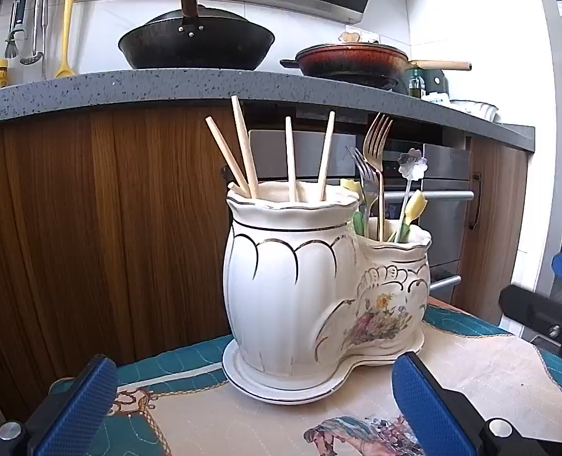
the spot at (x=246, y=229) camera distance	20.2 cm
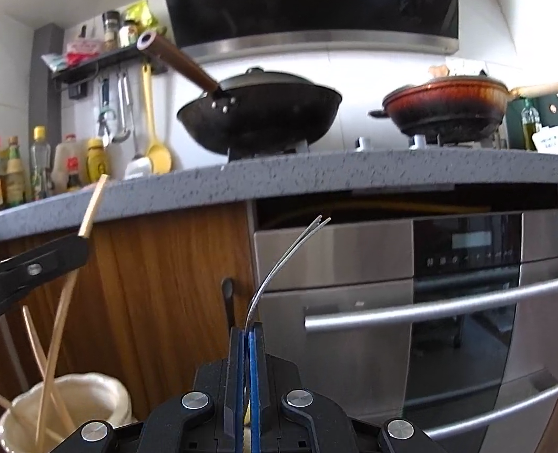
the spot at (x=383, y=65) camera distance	90.2 cm
